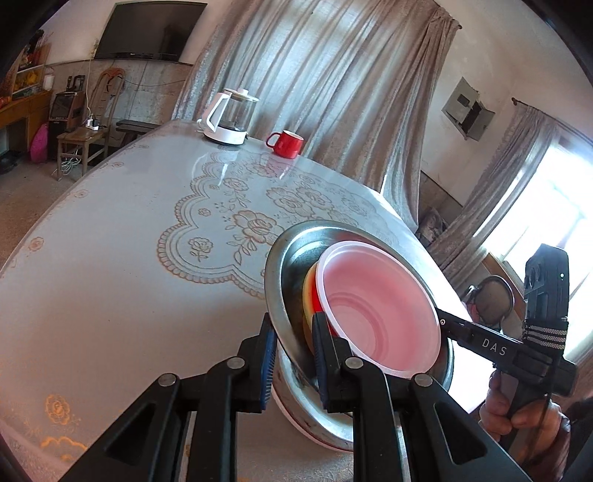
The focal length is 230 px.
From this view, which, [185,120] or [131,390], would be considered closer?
[131,390]

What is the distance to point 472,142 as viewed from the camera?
190.2 centimetres

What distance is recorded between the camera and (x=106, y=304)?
0.16 metres

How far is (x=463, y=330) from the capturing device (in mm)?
124

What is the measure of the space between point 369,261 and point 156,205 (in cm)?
29.8

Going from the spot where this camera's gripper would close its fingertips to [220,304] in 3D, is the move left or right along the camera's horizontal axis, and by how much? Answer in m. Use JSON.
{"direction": "left", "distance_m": 0.077}

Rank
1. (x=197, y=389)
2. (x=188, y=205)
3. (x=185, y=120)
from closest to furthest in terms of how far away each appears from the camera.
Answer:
(x=197, y=389), (x=188, y=205), (x=185, y=120)

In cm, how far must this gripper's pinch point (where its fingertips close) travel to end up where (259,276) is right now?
16.0

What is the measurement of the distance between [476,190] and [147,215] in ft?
9.37

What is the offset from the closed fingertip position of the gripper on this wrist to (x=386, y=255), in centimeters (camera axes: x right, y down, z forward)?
(7.9, -3.8, 5.4)

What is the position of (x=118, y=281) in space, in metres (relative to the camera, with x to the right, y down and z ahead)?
(-0.180, 0.023, 0.181)

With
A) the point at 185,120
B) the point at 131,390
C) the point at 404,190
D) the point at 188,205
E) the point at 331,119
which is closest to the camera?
the point at 131,390

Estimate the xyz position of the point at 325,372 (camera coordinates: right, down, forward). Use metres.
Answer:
(0.012, 0.042, 0.076)

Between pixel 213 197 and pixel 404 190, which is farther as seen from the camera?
pixel 404 190

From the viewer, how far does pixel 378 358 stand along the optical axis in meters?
0.17

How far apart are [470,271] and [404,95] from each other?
187.6 cm

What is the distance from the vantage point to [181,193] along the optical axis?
334 millimetres

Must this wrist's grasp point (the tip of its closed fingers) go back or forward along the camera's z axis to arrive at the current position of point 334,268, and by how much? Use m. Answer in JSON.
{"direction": "forward", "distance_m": 0.042}

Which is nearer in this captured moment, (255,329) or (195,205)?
(255,329)

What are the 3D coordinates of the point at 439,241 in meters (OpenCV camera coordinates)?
(1.653, -0.205, 2.227)

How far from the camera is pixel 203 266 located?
0.828ft

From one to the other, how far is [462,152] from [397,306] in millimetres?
3030

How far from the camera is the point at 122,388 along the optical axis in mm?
119

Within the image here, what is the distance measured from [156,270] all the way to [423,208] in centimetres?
300.6

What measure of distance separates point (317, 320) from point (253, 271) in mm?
187

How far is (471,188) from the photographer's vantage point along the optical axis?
7.045 ft

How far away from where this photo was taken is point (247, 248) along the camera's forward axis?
31.2 centimetres
